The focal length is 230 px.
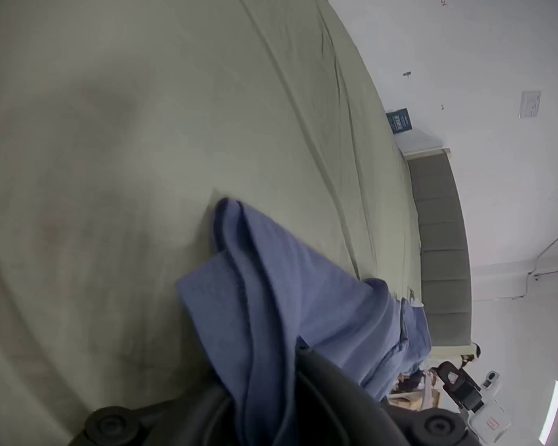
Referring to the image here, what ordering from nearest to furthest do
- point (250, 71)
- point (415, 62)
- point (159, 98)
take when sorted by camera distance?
1. point (159, 98)
2. point (250, 71)
3. point (415, 62)

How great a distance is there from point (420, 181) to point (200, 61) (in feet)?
4.65

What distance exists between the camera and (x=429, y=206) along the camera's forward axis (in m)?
1.09

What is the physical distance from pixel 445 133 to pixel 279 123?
149.6 cm

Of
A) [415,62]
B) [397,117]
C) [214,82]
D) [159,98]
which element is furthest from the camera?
[397,117]

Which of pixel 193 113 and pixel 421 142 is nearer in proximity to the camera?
pixel 193 113

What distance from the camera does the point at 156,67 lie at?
2.72 inches

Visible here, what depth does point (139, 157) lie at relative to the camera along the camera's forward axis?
64mm

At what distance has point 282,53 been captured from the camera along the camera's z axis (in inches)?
5.90

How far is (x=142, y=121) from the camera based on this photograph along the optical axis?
66 millimetres

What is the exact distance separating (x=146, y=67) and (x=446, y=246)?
1.29 meters

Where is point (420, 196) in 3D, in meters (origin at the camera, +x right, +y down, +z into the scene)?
(0.818, -0.163, 1.141)

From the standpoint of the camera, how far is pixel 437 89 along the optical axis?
2.791 ft

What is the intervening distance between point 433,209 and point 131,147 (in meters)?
1.36

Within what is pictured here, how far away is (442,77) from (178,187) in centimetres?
131.8

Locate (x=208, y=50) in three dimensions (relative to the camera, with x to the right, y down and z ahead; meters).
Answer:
(-0.034, -0.086, 0.088)

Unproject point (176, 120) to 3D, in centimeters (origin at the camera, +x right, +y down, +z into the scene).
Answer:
(-3.9, -4.0, 7.6)

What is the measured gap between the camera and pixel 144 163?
65 mm

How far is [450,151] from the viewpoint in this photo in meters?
1.15

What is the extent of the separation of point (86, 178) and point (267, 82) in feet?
0.39

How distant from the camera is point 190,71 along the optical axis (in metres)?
0.08

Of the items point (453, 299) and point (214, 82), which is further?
point (453, 299)

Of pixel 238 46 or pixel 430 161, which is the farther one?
pixel 430 161
